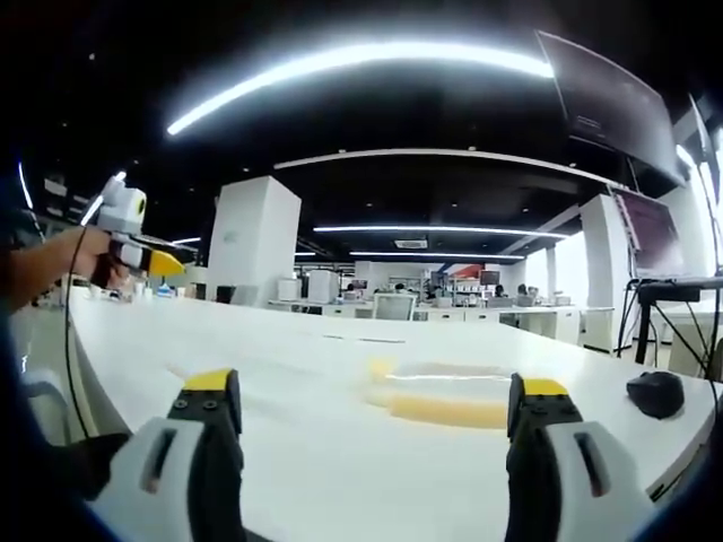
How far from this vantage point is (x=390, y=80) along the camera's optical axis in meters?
1.654

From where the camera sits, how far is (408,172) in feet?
10.414

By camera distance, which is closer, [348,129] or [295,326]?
[295,326]

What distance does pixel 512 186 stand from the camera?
313.1cm

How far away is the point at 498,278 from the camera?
4821 millimetres

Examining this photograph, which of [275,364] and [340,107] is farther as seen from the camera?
[340,107]

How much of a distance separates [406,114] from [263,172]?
2245 millimetres

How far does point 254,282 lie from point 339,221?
269.8 cm

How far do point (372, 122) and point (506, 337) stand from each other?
249.4 centimetres

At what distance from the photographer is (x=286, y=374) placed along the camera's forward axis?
30.2 cm

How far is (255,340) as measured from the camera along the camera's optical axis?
501mm

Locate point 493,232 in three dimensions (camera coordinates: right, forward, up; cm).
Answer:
(263.1, 477.9, 93.3)

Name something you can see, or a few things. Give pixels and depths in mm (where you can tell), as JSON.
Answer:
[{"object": "computer mouse", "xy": [655, 395]}, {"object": "storage box", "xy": [443, 396]}, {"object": "white table", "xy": [339, 453], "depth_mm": 137}]

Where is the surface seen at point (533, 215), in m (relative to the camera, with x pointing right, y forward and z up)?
(3.223, 3.944, 1.195)

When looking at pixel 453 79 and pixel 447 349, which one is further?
pixel 453 79

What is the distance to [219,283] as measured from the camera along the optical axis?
2973 millimetres

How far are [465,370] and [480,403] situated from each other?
13.6 cm

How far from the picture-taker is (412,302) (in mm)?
2419
